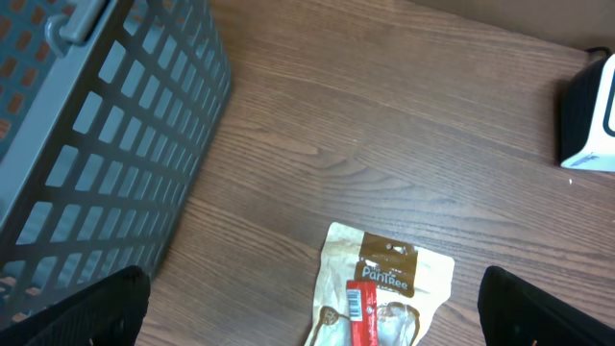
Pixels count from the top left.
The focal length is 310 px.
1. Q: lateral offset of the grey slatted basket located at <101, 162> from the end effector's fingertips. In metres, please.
0.14 m to the left
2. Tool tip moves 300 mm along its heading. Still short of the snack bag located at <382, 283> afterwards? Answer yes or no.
no
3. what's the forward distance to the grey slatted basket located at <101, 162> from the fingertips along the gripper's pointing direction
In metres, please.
0.13 m
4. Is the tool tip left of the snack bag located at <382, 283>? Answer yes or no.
yes
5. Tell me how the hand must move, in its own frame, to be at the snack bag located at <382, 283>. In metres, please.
0.08 m to the right, 0.20 m down and 0.19 m forward
